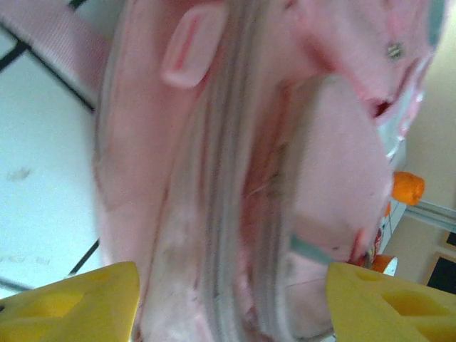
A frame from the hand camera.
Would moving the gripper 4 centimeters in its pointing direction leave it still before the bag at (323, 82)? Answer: yep
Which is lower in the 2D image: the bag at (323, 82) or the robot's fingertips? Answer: the robot's fingertips
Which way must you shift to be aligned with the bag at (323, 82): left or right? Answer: right
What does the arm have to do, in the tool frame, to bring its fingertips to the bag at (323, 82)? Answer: 4.6 centimeters to the right, 5.1 centimeters up and 7.4 centimeters forward
